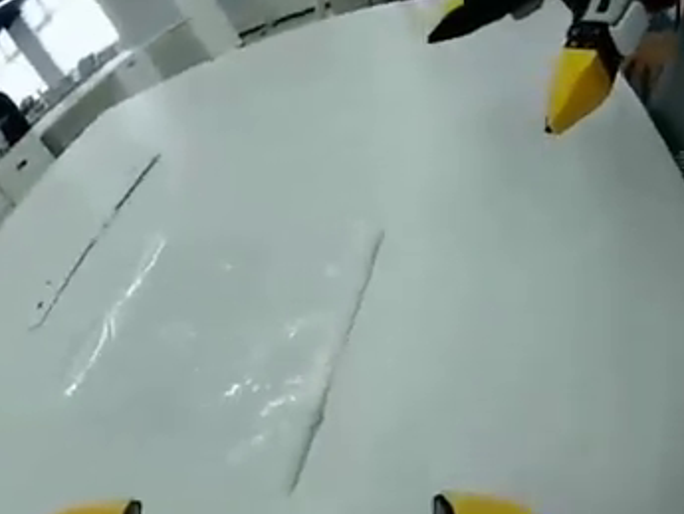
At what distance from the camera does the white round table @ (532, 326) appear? ~19.6 cm
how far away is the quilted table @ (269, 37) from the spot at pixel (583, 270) This photo doesn't show any quilted table.
